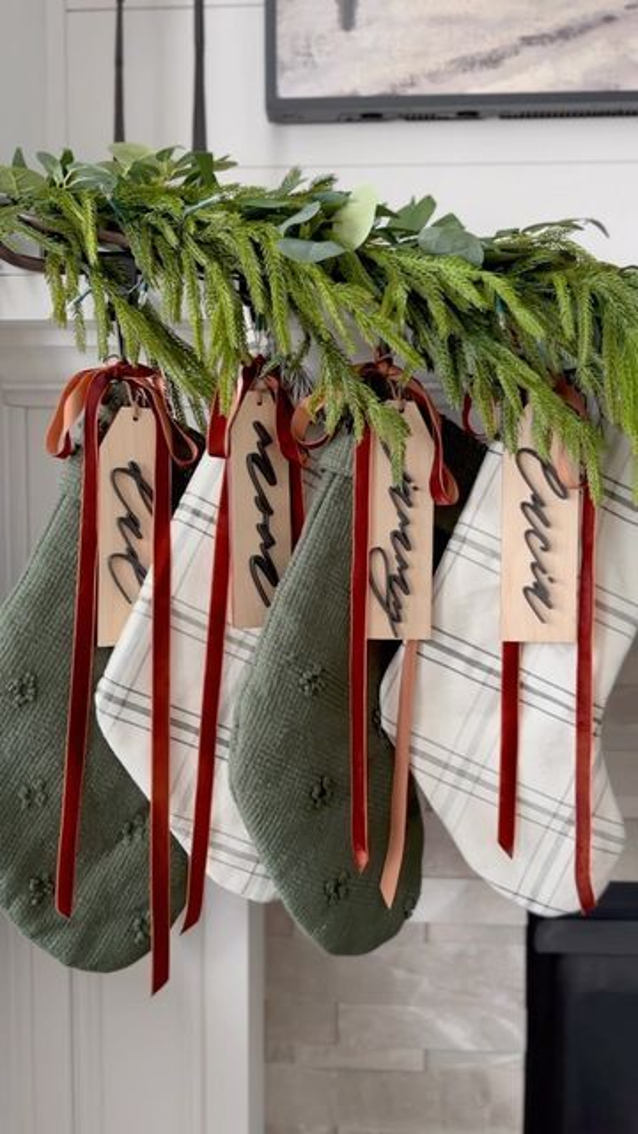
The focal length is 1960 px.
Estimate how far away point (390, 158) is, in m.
1.946
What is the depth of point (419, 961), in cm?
199.2
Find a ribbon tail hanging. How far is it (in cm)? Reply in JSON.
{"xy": [162, 727], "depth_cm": 169.5}
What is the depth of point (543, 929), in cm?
201.2
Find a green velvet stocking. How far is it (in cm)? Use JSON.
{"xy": [319, 741], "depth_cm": 168.3}
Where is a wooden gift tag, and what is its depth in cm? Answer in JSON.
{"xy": [257, 509], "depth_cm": 169.1}
